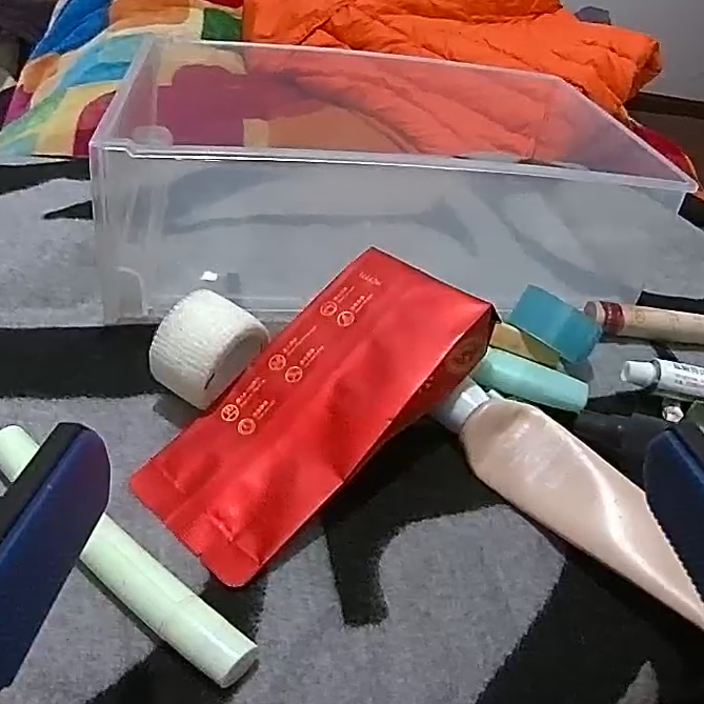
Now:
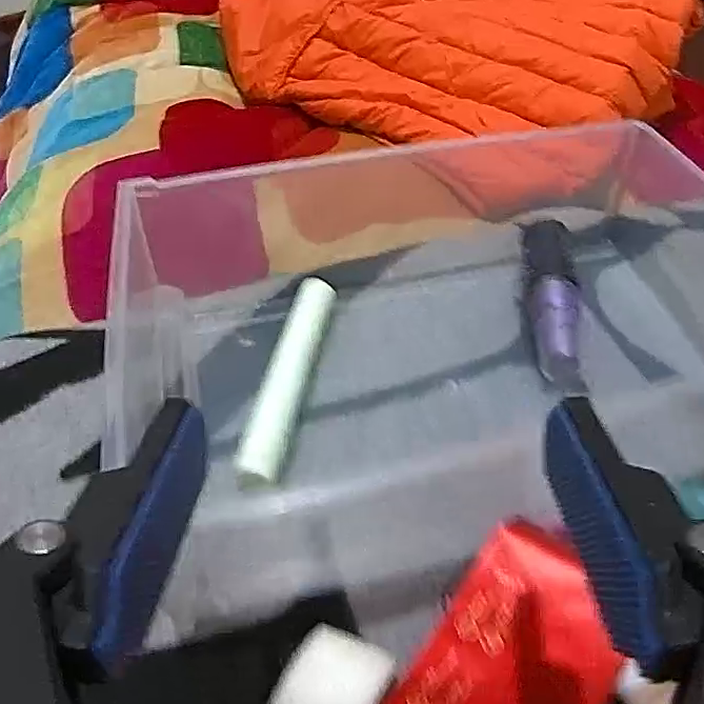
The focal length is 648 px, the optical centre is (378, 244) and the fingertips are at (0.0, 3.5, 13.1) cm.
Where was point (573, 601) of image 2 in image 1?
[415, 298]
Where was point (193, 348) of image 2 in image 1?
[168, 175]
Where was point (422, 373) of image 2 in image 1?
[346, 214]
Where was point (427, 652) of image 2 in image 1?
[294, 329]
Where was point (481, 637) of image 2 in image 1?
[339, 314]
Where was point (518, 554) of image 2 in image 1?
[379, 264]
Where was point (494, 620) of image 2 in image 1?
[352, 304]
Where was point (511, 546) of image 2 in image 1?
[375, 259]
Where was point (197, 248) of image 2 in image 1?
[192, 114]
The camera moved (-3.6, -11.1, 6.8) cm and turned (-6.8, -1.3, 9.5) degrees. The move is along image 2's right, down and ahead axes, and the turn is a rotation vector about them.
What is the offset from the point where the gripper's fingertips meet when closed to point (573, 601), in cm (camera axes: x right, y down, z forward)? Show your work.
Same point in image 1: (415, 298)
Lens distortion: too large to triangulate
Depth by eye ~ 15.5 cm
Right of the camera ~ 5.4 cm
Down from the camera ~ 9.9 cm
From the fingertips = (right, down, depth) - fingertips = (5.4, 9.9, 15.5) - (0.0, 3.5, 13.1) = (5.4, 6.4, 2.4) cm
Between the fingers? no
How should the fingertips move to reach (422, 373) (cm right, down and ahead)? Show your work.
Same point in image 1: (346, 214)
Lens distortion: small
With the camera's turn undone = (346, 214) rotated by (6.8, 1.3, -9.5) degrees = (349, 141)
Parallax in y = 141 - 373 = -232 px
Pixels from centre = 141 - 244 = -103 px
Depth = (focal length * move down - pixels from centre * move ahead) / parallax = (648 * (-11.1) - (-103) * 6.8) / (-232) = (-7192.8 - (-700.4)) / (-232) = -6492.4 / (-232) = 28.0 cm
Right of the camera = (x - centre x) * depth / focal length = (422 - 378) * 28.0 / 648 = 1.9 cm
Down from the camera = (y - centre y) * depth / focal length = (373 - 244) * 28.0 / 648 = 5.6 cm
From the fingertips = (right, down, depth) - fingertips = (1.9, 5.6, 28.0) - (0.0, 3.5, 13.1) = (1.9, 2.1, 14.9) cm
Between the fingers? no
